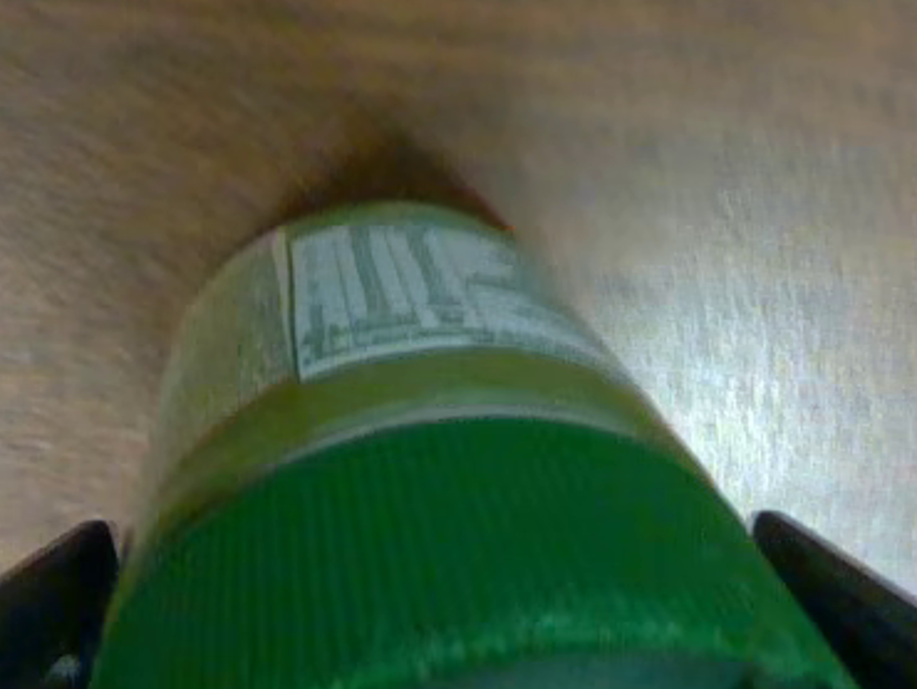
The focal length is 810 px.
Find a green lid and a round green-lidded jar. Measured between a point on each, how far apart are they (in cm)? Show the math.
Green lid: at (489, 568), depth: about 5.5 cm
Round green-lidded jar: at (444, 546), depth: about 5.7 cm
Gap in the image plane: about 0.3 cm
Depth gap = 5.7 - 5.5 = 0.2 cm
Distance = sqrt(gap in the image plane^2 + depth gap^2) = sqrt(0.3^2 + 0.2^2) = 0.4 cm
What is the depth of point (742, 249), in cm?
14.0
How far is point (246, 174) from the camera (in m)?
0.119
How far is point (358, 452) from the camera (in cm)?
6.6
